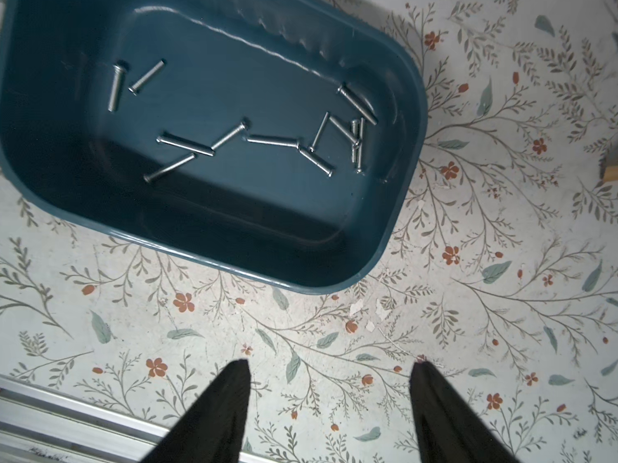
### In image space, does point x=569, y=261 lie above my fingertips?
Yes.

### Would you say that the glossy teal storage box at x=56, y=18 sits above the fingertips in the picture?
Yes.

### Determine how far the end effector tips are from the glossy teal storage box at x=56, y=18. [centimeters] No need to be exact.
25 centimeters.

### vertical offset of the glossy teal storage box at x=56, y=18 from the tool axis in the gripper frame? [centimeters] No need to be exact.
11 centimeters up.

